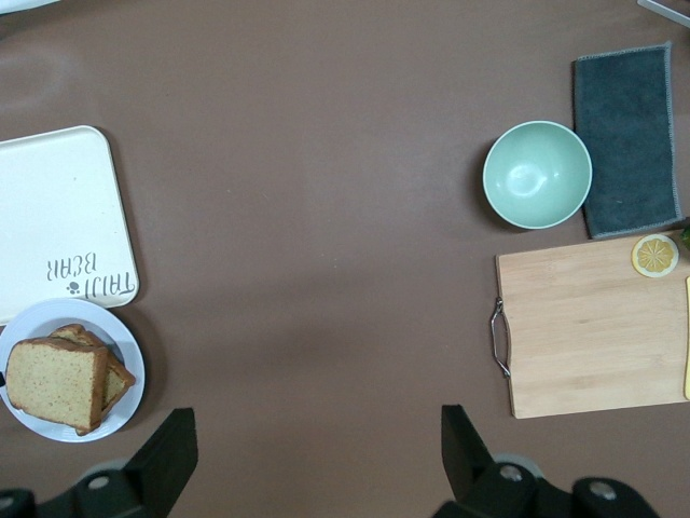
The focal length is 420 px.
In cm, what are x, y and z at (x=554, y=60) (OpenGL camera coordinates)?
(27.9, 26.8, -55.6)

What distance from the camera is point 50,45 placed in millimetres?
594

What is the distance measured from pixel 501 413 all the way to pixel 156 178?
0.61 meters

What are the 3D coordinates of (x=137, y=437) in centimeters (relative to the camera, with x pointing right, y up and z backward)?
(-32.7, -27.6, -64.5)

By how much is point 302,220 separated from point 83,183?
32.8 centimetres

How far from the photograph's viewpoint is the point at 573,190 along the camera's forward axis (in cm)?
53.4

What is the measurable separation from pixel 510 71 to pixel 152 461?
0.61 metres

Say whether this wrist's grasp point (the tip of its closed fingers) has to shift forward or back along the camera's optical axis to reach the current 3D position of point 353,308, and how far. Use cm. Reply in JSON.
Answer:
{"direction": "forward", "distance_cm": 43.9}

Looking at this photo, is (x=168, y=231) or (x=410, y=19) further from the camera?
(x=168, y=231)

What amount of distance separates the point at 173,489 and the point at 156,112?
586 millimetres

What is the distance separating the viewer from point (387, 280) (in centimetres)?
59.6

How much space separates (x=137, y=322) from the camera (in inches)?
24.66

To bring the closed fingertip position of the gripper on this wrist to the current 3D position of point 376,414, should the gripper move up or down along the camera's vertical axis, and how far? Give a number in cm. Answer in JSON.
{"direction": "down", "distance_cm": 16.8}

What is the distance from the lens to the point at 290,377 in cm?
61.8

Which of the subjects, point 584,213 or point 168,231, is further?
point 168,231

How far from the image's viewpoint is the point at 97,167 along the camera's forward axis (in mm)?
603

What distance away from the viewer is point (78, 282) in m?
0.62

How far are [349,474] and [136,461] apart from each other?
58.1 centimetres

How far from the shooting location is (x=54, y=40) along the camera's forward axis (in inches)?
23.32

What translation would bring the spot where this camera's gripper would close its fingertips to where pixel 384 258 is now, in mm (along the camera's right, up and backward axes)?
(63, 63, -430)

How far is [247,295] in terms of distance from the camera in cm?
61.0

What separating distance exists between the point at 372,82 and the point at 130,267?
438 millimetres

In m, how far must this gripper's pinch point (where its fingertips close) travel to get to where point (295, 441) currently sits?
0.52

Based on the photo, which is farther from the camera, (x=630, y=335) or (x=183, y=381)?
(x=183, y=381)

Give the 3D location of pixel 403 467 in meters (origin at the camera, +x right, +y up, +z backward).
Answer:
(0.084, -0.309, -0.619)
